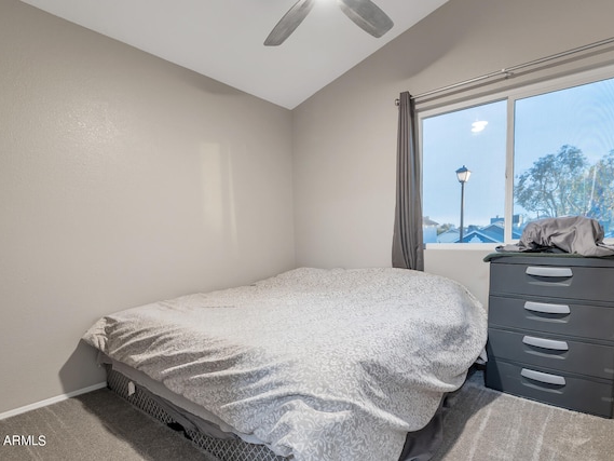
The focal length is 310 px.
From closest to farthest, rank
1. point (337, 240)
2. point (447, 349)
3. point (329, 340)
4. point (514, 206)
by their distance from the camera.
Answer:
point (329, 340), point (447, 349), point (514, 206), point (337, 240)

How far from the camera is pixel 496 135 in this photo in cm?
242

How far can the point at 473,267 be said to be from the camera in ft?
7.90

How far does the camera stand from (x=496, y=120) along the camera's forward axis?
7.93 feet

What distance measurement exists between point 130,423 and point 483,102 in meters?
3.24

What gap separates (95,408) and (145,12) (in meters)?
2.50

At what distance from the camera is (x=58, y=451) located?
153cm

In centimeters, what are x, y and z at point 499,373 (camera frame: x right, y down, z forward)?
(121, 90, 194)

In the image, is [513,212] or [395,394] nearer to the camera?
[395,394]

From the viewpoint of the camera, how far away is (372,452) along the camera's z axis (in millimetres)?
1033

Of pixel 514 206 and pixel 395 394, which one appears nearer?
pixel 395 394

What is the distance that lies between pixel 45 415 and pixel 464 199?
3229 millimetres

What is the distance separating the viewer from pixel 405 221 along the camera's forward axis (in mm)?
2617

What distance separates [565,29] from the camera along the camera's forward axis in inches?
79.1

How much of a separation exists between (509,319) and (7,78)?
329cm

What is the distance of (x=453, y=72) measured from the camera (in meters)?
2.48

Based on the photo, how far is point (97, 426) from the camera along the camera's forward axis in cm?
172

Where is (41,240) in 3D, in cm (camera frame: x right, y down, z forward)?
(-161, 6, 194)

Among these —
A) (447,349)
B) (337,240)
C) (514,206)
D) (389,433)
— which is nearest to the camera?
(389,433)

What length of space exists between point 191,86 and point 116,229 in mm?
1323

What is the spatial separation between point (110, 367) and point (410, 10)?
347cm

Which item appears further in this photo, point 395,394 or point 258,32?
point 258,32

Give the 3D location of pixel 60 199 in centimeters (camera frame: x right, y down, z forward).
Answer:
(-154, -20, 201)
